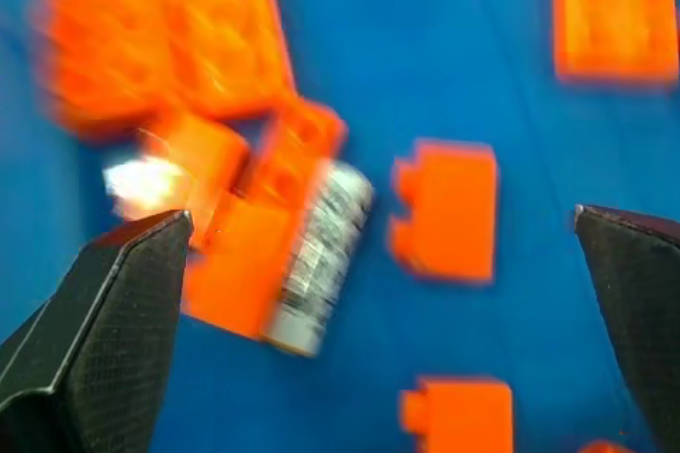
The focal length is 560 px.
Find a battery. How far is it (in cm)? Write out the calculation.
Position in the image: (342, 194)
Endpoints: (288, 351), (353, 169)
Size in the image = √((353 − 288)² + (351 − 169)²) = 193 px
Physical size ≈ 4.6 cm
Distance = focal length × physical size / size in the image = 560 × 4.6 / 193 = 13.3 cm
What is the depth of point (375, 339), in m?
0.136
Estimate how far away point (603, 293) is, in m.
0.092
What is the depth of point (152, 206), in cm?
13.2
